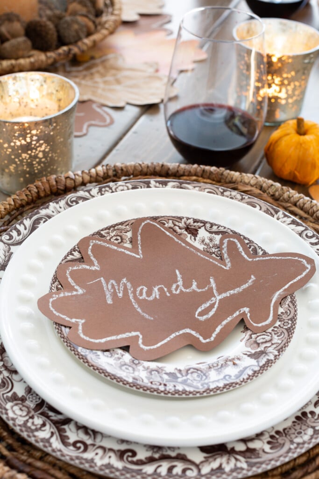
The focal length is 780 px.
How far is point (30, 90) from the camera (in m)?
0.721
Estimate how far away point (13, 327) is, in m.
0.500
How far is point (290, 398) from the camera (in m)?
0.475
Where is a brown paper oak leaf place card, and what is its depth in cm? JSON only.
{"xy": [170, 293], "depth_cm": 52.5}
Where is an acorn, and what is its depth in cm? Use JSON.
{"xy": [41, 34], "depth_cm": 81.8}
